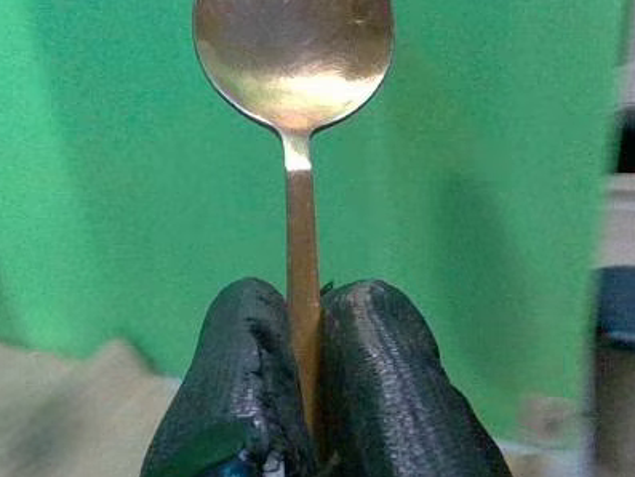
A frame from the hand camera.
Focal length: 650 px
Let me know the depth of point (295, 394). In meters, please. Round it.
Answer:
The depth is 0.07 m.
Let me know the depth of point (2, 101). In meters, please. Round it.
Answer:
The depth is 0.32 m.
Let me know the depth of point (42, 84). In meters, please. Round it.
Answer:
The depth is 0.30 m.
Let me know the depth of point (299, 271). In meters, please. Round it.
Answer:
The depth is 0.10 m.
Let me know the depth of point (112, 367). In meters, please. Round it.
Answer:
The depth is 0.34 m.
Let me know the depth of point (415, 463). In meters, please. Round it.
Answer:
The depth is 0.06 m.
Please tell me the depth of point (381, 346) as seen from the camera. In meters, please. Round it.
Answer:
Depth: 0.08 m.
